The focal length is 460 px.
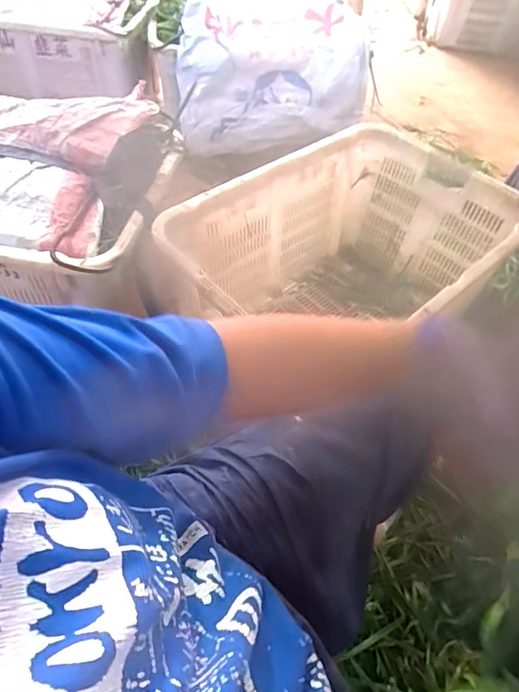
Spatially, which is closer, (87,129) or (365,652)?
(365,652)

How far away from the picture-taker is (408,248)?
1224 mm

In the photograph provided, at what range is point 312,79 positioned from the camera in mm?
1411

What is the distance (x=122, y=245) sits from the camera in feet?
2.58

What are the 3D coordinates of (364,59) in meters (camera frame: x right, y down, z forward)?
(0.312, -0.853, 1.380)

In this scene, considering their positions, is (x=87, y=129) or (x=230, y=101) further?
(x=230, y=101)

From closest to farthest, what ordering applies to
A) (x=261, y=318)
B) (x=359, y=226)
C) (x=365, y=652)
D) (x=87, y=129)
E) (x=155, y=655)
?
(x=155, y=655)
(x=261, y=318)
(x=365, y=652)
(x=87, y=129)
(x=359, y=226)

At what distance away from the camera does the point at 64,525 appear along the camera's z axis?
0.21m

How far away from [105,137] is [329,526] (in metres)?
0.82

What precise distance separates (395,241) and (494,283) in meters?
0.27

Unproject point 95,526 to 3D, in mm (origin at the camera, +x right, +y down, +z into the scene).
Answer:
(-78, 86, 222)

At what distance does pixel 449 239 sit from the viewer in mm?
1150

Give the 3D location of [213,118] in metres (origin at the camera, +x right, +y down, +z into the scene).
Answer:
(-0.141, -0.696, 1.424)

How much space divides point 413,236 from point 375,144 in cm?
24.9

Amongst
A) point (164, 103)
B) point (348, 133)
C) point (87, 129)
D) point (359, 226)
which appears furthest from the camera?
point (164, 103)

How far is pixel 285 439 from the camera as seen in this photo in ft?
1.55

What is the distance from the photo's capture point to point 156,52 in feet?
4.32

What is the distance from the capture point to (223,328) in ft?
1.17

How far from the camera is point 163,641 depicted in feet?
0.72

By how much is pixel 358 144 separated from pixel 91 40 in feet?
3.10

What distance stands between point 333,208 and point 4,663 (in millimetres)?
1156

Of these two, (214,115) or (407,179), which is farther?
(214,115)

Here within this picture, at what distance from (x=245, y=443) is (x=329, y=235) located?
0.89 metres
